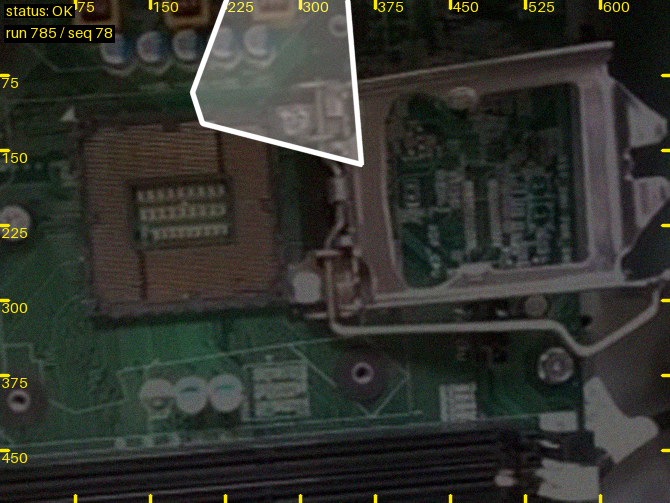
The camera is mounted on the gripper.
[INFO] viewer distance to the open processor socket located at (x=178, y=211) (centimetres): 20.5
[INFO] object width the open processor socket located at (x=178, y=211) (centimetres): 4.0
